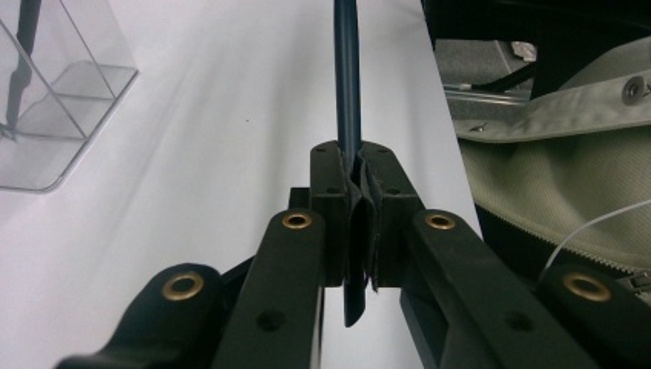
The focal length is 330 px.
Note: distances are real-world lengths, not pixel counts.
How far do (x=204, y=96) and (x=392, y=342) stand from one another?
0.703 ft

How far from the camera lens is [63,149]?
202 millimetres

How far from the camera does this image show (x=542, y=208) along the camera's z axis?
0.234 meters

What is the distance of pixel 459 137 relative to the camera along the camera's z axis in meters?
0.313

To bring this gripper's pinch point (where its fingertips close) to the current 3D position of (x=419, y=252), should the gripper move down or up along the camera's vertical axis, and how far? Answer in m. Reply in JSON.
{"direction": "down", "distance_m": 0.020}

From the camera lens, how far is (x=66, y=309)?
159 millimetres

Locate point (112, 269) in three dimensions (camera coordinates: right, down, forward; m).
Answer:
(-0.110, 0.044, 0.171)

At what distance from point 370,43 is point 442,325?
0.290 m

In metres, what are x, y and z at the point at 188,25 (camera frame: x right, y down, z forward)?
(-0.132, -0.153, 0.318)

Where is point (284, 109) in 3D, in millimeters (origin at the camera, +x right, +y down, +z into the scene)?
(-31, -56, 251)

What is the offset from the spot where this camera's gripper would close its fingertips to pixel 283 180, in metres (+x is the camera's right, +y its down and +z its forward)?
(-0.031, 0.002, 0.103)

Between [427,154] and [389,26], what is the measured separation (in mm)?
171

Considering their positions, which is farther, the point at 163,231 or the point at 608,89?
the point at 608,89

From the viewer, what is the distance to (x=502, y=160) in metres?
0.284

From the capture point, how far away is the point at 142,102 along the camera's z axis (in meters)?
0.250

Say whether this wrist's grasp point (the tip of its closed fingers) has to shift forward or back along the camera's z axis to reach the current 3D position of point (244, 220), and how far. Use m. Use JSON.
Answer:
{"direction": "forward", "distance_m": 0.085}

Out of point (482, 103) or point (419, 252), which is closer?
point (419, 252)

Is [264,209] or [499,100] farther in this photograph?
[499,100]

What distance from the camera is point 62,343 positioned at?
0.492 ft

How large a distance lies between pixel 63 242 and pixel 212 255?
8.2 centimetres

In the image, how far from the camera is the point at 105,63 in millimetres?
230

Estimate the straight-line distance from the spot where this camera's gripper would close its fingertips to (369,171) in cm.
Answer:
1.5

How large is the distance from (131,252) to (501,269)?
180 millimetres

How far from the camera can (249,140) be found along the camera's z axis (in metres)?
0.230

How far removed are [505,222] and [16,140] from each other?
1.001 ft

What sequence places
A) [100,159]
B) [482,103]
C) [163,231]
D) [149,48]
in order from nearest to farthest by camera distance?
[163,231] → [100,159] → [149,48] → [482,103]

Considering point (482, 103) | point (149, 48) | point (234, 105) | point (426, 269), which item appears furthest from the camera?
point (482, 103)
